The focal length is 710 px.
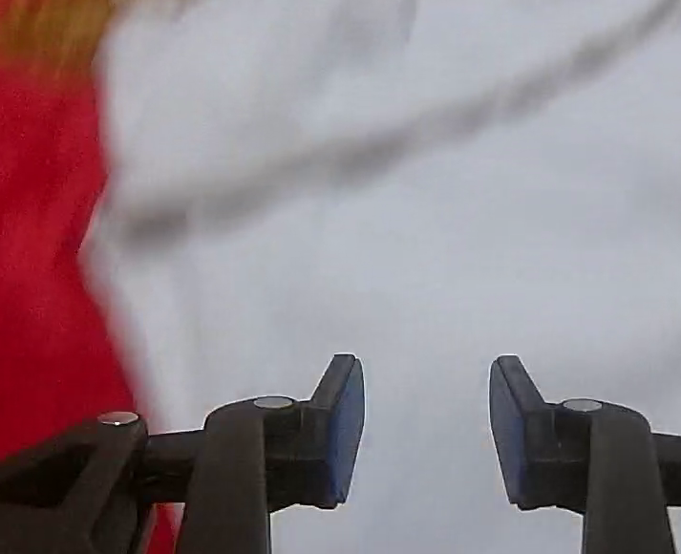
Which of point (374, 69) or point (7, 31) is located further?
point (7, 31)

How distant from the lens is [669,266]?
30.6 centimetres

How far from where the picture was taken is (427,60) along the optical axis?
40.1 cm

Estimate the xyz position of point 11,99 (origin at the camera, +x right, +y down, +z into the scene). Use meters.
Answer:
(-0.213, -0.106, 0.411)

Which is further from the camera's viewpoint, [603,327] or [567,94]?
[567,94]

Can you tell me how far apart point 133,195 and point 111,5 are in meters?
0.23

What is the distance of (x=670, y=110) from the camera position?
367 millimetres

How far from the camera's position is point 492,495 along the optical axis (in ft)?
0.83

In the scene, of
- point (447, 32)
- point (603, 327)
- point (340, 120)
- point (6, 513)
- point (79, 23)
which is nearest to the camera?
point (6, 513)

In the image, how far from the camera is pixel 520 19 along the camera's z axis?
0.43 metres

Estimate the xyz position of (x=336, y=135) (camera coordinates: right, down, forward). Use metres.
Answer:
(-0.002, -0.072, 0.356)

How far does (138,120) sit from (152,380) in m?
0.15

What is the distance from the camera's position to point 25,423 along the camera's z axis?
272 mm

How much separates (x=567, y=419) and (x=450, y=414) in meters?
0.18

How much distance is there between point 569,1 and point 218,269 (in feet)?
1.05

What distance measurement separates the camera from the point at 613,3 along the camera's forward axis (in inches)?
17.63

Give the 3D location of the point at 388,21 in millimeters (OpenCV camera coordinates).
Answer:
(27, -157, 419)

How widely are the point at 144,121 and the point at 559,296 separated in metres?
0.23

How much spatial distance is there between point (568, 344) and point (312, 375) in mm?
107

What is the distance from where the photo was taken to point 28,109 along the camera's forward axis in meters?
0.40

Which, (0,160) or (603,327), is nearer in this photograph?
(603,327)

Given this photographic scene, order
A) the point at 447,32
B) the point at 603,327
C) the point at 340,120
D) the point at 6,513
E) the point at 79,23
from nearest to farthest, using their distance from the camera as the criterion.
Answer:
the point at 6,513 → the point at 603,327 → the point at 340,120 → the point at 447,32 → the point at 79,23

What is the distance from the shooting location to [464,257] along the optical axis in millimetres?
316
